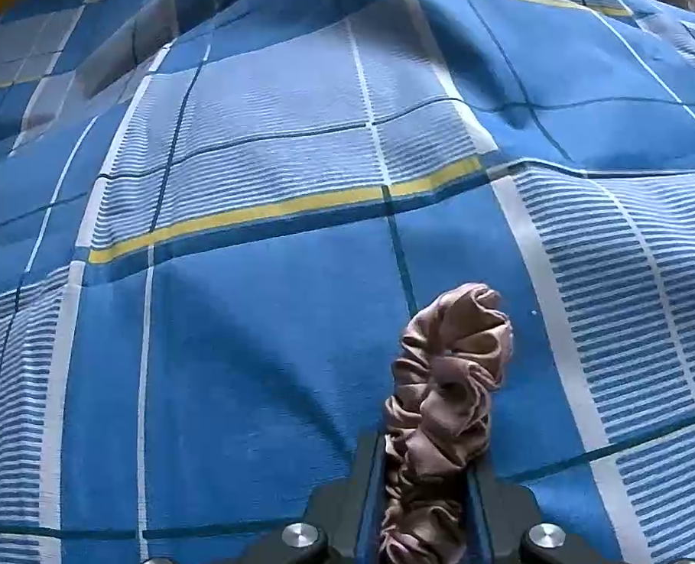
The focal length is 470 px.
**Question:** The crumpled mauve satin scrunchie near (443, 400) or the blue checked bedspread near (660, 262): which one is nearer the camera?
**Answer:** Pretty sure it's the crumpled mauve satin scrunchie.

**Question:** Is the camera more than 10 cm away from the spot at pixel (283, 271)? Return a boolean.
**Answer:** true

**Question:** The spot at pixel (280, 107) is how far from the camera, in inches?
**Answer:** 8.6 in.

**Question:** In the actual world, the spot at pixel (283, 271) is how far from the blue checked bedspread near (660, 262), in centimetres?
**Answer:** I get 12.9 cm.

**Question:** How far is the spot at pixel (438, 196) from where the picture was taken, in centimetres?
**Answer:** 16.6 cm.

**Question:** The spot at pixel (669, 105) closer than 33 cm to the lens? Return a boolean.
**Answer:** true

